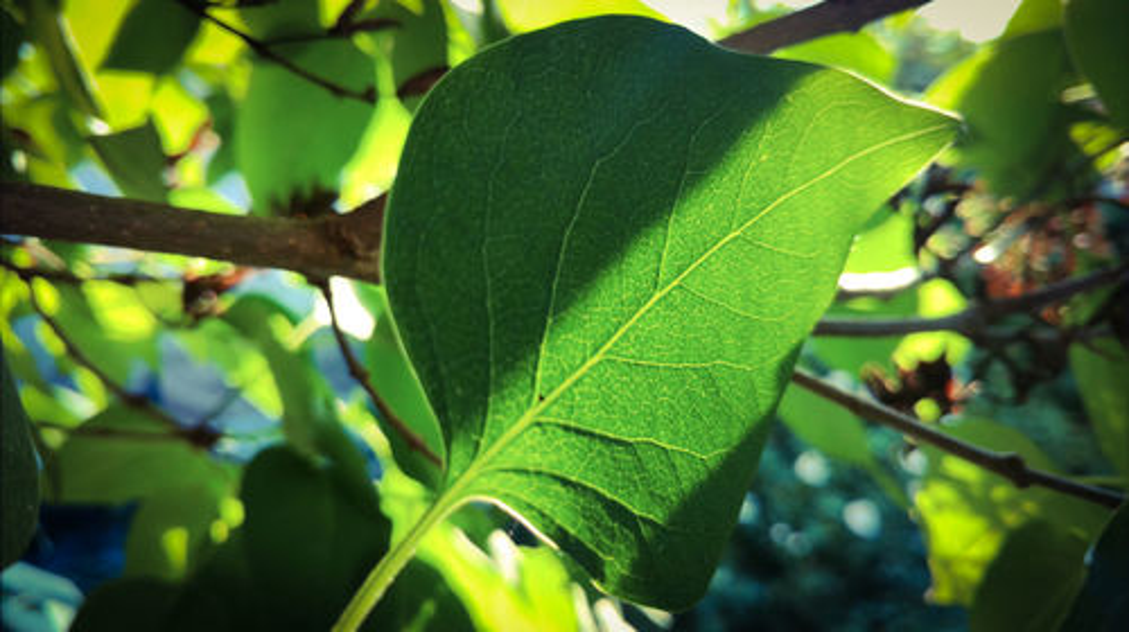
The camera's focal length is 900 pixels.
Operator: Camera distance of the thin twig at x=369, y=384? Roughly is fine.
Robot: ~139 mm
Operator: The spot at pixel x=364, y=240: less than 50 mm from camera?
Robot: No
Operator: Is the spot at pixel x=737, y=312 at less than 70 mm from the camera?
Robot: No
